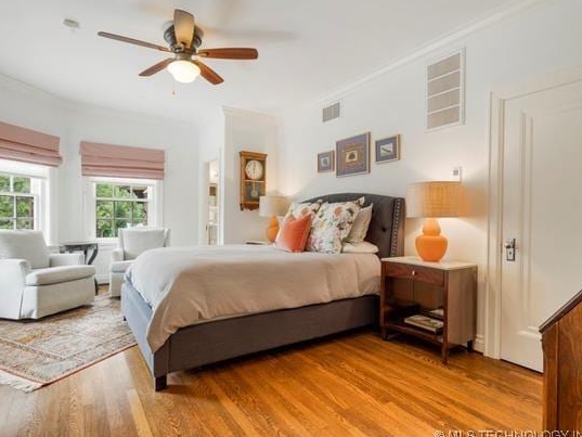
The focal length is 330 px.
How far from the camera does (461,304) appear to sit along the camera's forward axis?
8.14 feet

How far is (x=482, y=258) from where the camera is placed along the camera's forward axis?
259 cm

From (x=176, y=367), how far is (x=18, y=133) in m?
3.77

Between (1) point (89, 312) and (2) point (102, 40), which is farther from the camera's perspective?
(1) point (89, 312)

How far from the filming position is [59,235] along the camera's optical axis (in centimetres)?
449

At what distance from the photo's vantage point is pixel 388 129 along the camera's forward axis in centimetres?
338

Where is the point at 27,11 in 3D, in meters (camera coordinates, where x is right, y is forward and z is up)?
(-2.02, 2.46, 1.59)

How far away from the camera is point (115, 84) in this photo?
3.87m

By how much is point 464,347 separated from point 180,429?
7.29 feet

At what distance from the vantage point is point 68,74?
3.61 m

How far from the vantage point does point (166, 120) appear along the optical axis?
538 cm

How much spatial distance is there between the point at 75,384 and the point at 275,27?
2941 millimetres

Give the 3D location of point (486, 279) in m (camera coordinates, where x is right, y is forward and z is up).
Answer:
(1.51, 2.56, -0.47)

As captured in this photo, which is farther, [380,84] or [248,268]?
[380,84]

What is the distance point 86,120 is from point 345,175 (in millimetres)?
3873

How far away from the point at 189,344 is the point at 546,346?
181 centimetres

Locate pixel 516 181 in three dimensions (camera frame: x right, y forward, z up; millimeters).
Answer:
(1630, 2392, 267)

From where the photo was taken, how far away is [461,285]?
248 cm

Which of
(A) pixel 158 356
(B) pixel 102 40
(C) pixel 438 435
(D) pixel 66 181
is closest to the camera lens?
(C) pixel 438 435

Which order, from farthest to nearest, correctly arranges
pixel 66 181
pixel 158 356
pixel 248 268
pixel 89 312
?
pixel 66 181 → pixel 89 312 → pixel 248 268 → pixel 158 356

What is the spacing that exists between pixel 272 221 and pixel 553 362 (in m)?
3.53

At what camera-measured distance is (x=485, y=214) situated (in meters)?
2.58

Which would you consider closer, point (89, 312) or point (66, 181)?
point (89, 312)
